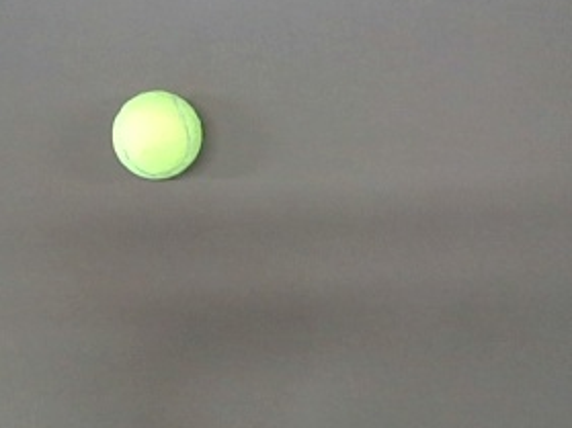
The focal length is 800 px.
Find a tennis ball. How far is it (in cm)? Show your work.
Location: (156, 127)
Edge pixels: (113, 135), (201, 135)
Apparent size = 201 - 113 = 88 px
Actual size ≈ 6.5 cm
Depth = focal length × actual size / apparent size = 800 × 6.5 / 88 = 59.1 cm
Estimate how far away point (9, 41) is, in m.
0.618
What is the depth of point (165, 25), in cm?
61.5
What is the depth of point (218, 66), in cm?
62.0
